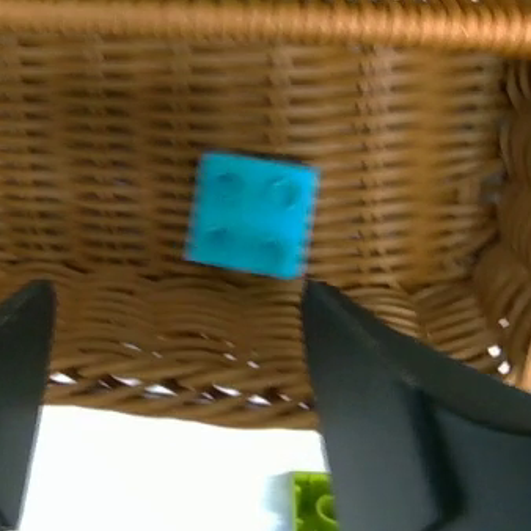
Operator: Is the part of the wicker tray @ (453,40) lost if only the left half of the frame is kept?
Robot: yes
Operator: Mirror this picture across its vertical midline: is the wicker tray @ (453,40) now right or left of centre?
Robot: left
